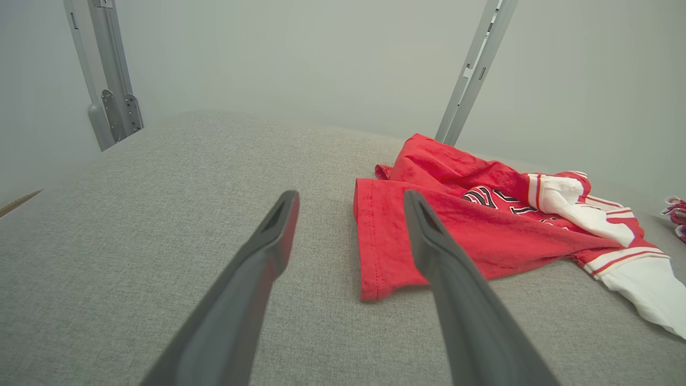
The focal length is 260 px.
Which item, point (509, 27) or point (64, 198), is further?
point (509, 27)

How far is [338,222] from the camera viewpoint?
0.277m

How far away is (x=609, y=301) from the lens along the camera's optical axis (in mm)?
254

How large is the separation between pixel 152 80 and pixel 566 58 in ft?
3.937

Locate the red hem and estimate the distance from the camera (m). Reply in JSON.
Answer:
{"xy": [371, 254], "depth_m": 0.222}

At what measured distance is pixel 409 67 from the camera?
29.11 inches

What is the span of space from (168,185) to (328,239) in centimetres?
19.0

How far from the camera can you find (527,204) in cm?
34.5

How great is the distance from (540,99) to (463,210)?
2.475 feet

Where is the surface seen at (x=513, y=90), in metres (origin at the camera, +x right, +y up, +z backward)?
(0.503, 0.280, -0.767)

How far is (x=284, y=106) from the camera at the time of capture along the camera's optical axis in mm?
804

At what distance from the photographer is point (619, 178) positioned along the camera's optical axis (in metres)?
0.885

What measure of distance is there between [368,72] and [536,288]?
663 millimetres

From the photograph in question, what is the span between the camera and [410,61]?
0.730 metres

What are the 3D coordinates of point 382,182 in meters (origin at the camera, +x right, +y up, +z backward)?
(0.042, 0.002, -0.279)

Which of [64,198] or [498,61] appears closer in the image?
[64,198]

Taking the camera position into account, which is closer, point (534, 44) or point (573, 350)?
point (573, 350)

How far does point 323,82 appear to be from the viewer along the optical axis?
764 millimetres
